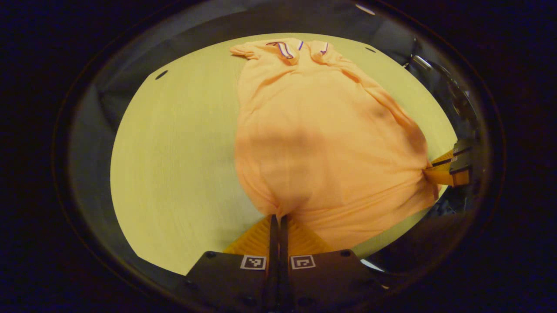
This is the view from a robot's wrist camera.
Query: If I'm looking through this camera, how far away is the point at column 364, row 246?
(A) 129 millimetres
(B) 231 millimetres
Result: A
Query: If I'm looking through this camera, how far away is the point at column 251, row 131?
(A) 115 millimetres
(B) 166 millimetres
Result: B
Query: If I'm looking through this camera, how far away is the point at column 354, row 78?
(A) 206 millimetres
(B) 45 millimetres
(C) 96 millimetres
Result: A
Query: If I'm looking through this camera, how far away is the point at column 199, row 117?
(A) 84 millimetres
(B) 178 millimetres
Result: B
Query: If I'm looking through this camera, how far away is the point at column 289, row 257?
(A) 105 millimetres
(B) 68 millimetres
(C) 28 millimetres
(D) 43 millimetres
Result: B
